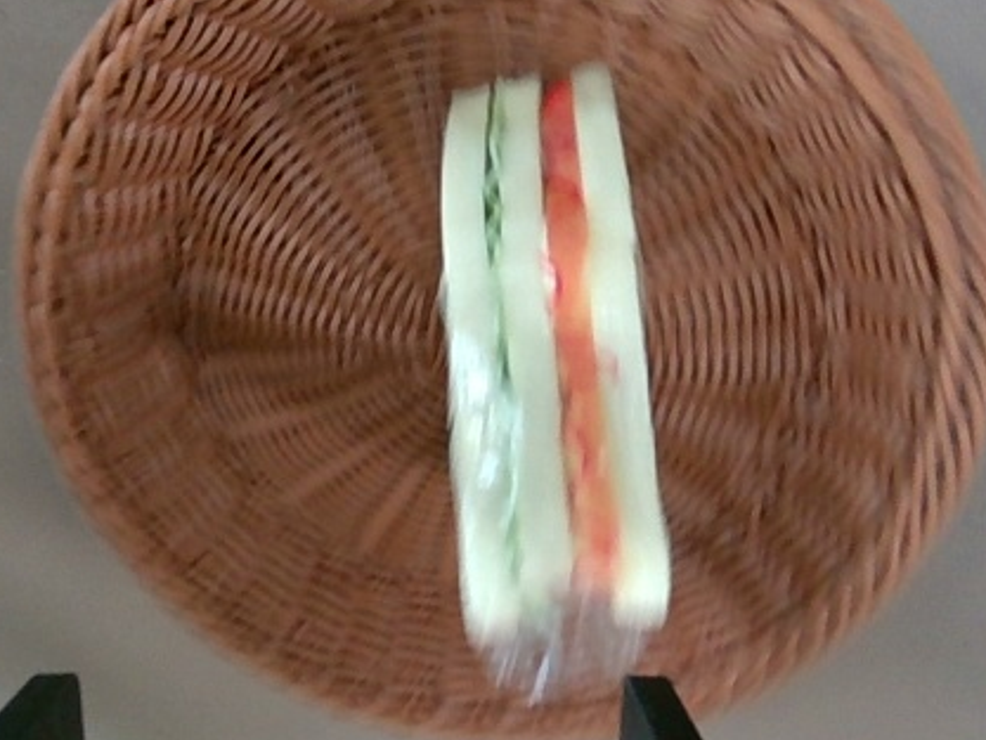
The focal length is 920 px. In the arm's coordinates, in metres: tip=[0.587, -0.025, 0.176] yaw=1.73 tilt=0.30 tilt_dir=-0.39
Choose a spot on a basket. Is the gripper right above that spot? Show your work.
Basket: pixel (209, 360)
Going straight down, the gripper lands at: (468, 337)
Gap right in the picture ~ -0.095 m
Gap up in the picture ~ -0.010 m
Picture right, in the arm's axes = (cos(yaw), sin(yaw)) = (cos(1.73), sin(1.73)) = (-0.159, 0.987)
Picture up, in the arm's axes = (-sin(yaw), cos(yaw)) = (-0.987, -0.159)
Move = gap right * picture right + gap up * picture up = -0.095 * (-0.159, 0.987) + (-0.010) * (-0.987, -0.159) = (0.025, -0.092) m
Goal = tip + move = (0.587, -0.025) + (0.025, -0.092) = (0.612, -0.117) m
Length of the move = sqrt(0.025**2 + (-0.092)**2) = 0.095 m
Lined up (within 0.02 m)? 0.095 >= 0.02, so no
